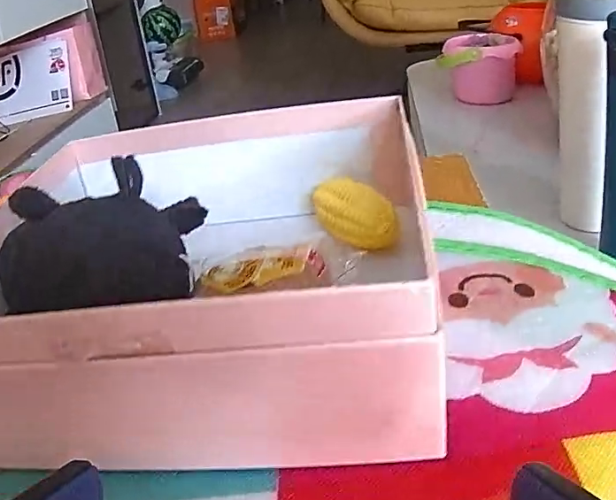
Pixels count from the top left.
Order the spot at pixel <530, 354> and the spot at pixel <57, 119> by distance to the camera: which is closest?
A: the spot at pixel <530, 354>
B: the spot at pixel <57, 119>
A

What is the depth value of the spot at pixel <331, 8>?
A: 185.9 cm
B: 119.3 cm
A

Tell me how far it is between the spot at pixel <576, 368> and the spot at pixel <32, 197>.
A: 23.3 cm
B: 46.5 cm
A

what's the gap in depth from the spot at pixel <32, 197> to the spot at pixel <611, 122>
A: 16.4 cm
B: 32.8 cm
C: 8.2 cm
A

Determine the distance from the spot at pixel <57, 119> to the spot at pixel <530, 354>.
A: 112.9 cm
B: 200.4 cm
B

